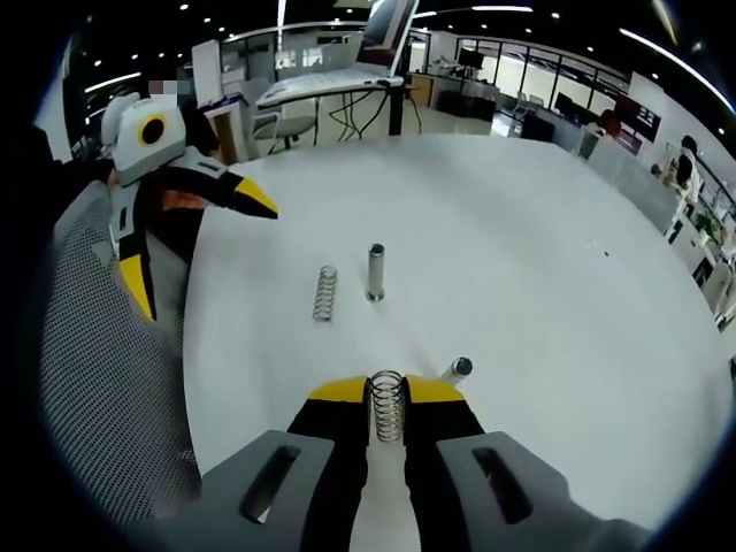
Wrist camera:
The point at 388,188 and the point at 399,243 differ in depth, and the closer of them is the point at 399,243.
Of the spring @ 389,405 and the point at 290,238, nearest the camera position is the spring @ 389,405.
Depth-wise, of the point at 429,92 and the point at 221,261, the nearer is the point at 221,261.
